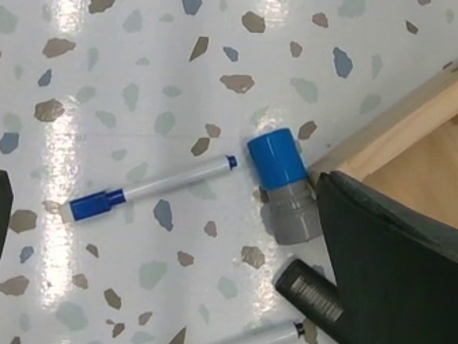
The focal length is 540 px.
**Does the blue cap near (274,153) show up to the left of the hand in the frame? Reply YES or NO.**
NO

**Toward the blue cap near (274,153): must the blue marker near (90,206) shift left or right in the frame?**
right

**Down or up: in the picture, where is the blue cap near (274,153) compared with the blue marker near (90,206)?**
up

